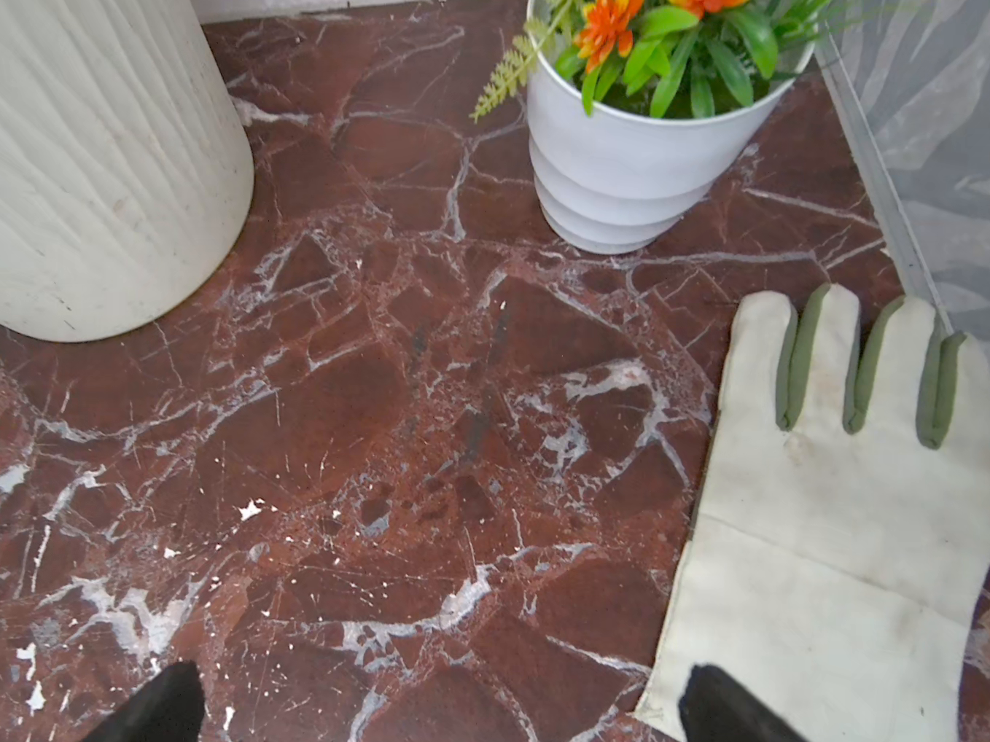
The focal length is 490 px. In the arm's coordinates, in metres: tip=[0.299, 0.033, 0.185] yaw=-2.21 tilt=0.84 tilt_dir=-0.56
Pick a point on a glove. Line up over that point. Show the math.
Glove: at (855, 485)
Spot straight below the gripper: (459, 636)
Offset right in the picture ~ 0.207 m
Offset up in the picture ~ 0.067 m
Picture right, in the arm's axes = (cos(yaw), sin(yaw)) = (cos(-2.21), sin(-2.21)) = (-0.597, -0.803)
Picture up, in the arm's axes = (-sin(yaw), cos(yaw)) = (0.803, -0.597)
Move = offset right * picture right + offset up * picture up = 0.207 * (-0.597, -0.803) + 0.067 * (0.803, -0.597) = (-0.070, -0.206) m
Target = tip + move = (0.299, 0.033) + (-0.070, -0.206) = (0.229, -0.173) m
Distance to move = sqrt((-0.070)**2 + (-0.206)**2) = 0.218 m
Lined up already (within 0.02 m)? 0.218 >= 0.02, so no
